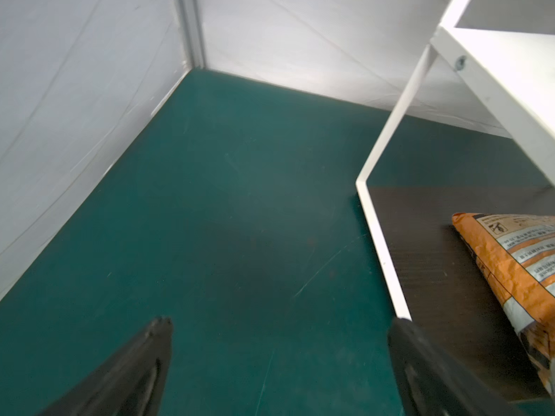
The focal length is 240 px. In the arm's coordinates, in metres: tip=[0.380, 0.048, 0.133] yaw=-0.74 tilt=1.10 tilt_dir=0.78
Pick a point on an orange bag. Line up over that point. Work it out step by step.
Orange bag: at (546, 271)
Where the gripper would land: (265, 357)
Offset right in the picture ≈ 0.217 m
Offset up in the picture ≈ 0.050 m
Picture right, in the arm's axes = (cos(yaw), sin(yaw)) = (cos(-0.74), sin(-0.74)) = (0.738, -0.674)
Picture up, in the arm's axes = (-sin(yaw), cos(yaw)) = (0.674, 0.738)
Move = offset right × picture right + offset up × picture up = 0.217 × (0.738, -0.674) + 0.050 × (0.674, 0.738) = (0.194, -0.109) m
Goal = tip + move = (0.380, 0.048) + (0.194, -0.109) = (0.574, -0.061) m
Length of the move = √(0.194² + (-0.109)²) = 0.223 m
Lined up already (within 0.02 m)? 0.223 ≥ 0.02, so no
